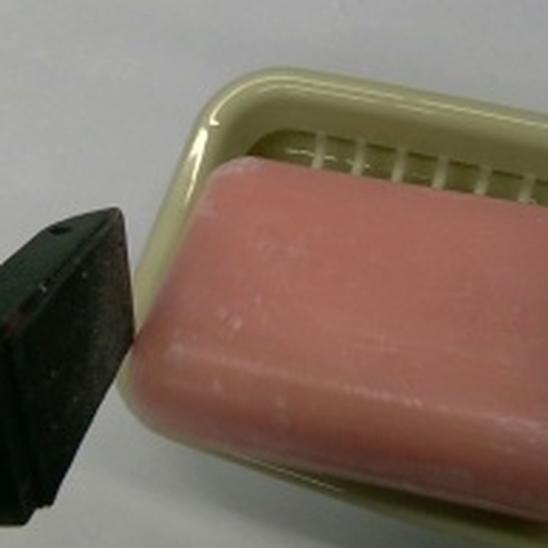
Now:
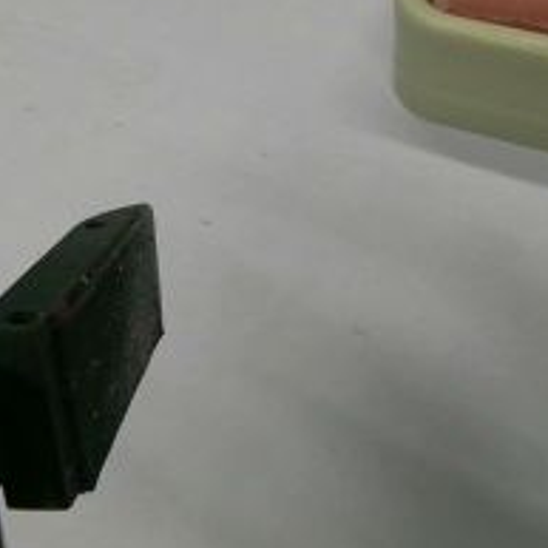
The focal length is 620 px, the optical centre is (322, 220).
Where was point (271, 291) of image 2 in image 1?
out of view
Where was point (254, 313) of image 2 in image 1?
out of view
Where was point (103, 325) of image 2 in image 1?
on the gripper
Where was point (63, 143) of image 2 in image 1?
out of view
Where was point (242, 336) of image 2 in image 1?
out of view
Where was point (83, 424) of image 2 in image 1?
on the gripper
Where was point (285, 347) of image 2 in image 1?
out of view
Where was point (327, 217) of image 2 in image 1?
out of view
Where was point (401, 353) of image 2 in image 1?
out of view
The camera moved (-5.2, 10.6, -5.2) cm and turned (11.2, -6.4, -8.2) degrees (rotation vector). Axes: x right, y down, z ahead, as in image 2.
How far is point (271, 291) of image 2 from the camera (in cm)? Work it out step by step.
Same point in image 1: out of view, so can't triangulate
Depth by eye ≈ 15.8 cm
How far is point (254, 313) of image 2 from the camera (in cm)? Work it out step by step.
Same point in image 1: out of view, so can't triangulate
Depth by eye ≈ 15.5 cm
